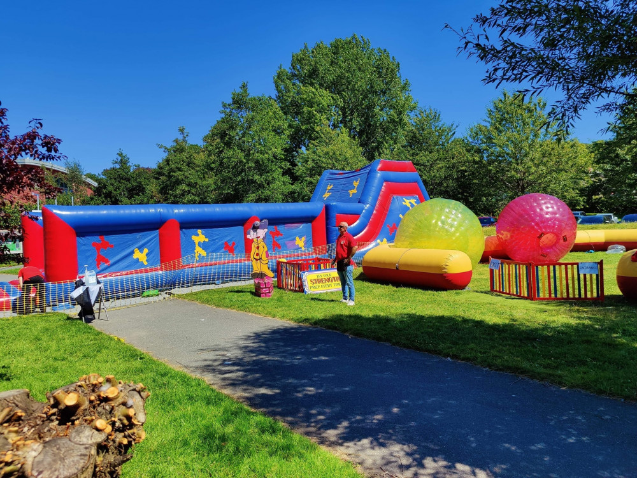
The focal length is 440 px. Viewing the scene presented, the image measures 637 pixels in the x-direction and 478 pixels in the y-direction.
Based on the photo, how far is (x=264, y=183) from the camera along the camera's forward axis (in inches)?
1083

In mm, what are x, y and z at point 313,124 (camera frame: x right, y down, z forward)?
(-429, -10269, 39500)

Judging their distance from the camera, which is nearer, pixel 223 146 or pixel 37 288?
pixel 37 288

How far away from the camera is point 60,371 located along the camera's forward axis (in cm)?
580

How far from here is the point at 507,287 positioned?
11141mm

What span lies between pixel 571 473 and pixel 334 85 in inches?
1713

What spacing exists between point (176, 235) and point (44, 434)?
1041cm

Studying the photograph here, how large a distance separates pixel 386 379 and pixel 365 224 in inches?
485

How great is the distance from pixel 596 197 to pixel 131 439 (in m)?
34.4

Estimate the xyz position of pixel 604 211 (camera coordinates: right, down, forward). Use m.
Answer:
(29.58, -2.80, 45.44)

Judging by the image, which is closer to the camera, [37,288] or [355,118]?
[37,288]

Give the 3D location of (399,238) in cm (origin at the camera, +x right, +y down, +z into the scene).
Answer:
(260, -1, 1407)

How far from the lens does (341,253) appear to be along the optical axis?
32.7ft

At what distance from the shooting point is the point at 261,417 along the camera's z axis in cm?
418

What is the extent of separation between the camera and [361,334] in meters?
7.20

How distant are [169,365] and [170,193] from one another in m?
33.5

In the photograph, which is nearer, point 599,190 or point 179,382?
point 179,382

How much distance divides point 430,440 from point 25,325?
8976 millimetres

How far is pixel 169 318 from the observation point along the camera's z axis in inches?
374

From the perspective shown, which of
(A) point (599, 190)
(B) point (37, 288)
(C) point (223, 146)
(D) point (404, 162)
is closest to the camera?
(B) point (37, 288)

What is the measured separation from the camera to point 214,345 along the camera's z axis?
280 inches

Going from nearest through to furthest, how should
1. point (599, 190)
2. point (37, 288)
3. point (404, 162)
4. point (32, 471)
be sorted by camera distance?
1. point (32, 471)
2. point (37, 288)
3. point (404, 162)
4. point (599, 190)

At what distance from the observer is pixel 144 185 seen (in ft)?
145
